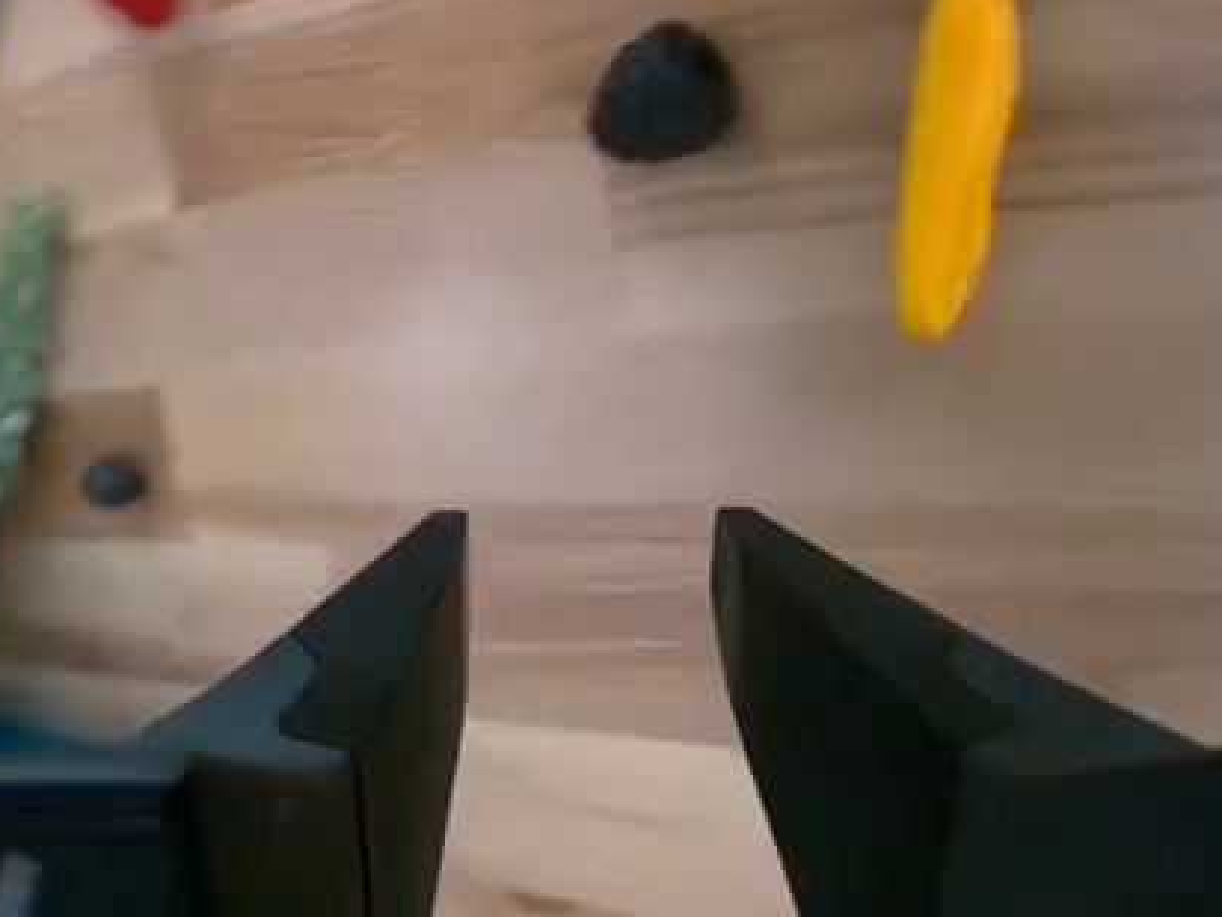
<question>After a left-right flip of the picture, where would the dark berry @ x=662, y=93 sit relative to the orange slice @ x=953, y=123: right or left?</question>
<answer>right</answer>
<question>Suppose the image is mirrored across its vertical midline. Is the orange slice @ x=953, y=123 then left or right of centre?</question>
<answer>left</answer>
